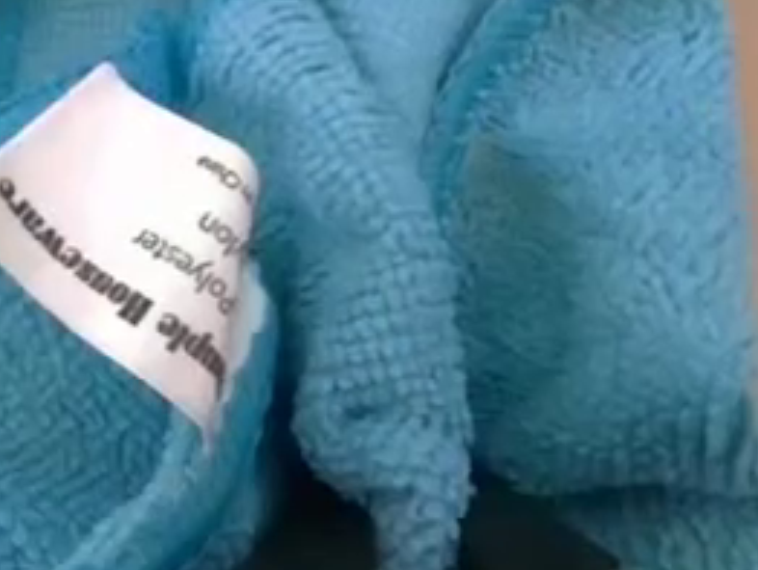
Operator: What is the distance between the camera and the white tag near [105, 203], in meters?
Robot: Roughly 0.092 meters
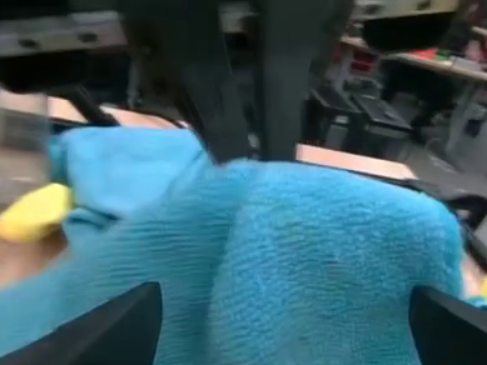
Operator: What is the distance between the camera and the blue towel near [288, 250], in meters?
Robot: Roughly 0.108 meters
